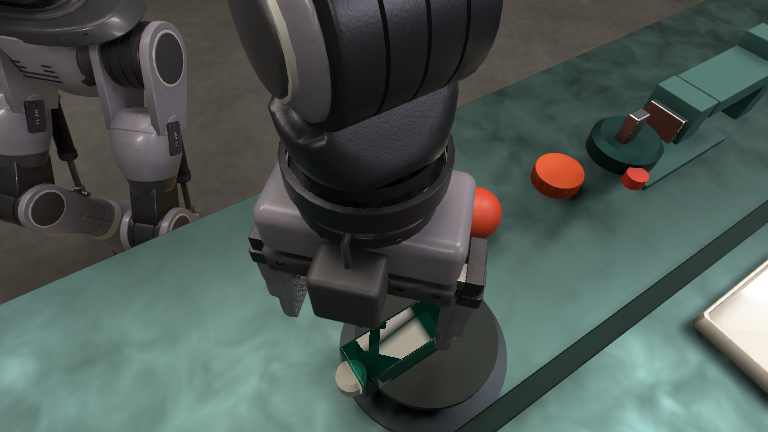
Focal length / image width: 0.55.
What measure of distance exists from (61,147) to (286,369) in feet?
3.114

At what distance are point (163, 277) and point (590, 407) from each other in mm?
414

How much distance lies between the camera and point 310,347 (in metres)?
0.395

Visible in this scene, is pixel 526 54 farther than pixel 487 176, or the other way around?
pixel 526 54

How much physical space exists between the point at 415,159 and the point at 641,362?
36.1 centimetres

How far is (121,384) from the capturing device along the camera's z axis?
0.373 meters

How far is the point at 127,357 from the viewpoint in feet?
1.268

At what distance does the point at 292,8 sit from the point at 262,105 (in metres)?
1.828

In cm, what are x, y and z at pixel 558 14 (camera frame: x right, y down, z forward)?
(91.7, -105.9, 228.1)

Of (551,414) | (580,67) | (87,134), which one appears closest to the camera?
(551,414)

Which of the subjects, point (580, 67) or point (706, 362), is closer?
point (706, 362)

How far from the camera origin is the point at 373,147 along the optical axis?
5.56 inches

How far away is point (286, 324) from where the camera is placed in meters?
0.407

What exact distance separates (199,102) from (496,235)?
1685 mm

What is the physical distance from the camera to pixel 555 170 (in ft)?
1.649

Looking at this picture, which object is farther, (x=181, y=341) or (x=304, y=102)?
(x=181, y=341)

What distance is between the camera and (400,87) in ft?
0.375

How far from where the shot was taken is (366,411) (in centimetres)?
35.6

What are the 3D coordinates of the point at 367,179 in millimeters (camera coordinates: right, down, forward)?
(-5, -12, 145)

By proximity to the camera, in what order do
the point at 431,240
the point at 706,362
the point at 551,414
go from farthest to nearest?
the point at 706,362, the point at 551,414, the point at 431,240

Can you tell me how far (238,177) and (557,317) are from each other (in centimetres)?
136.7

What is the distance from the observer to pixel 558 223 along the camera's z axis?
482 millimetres

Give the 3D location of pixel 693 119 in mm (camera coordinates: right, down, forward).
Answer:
(299, -93, 419)
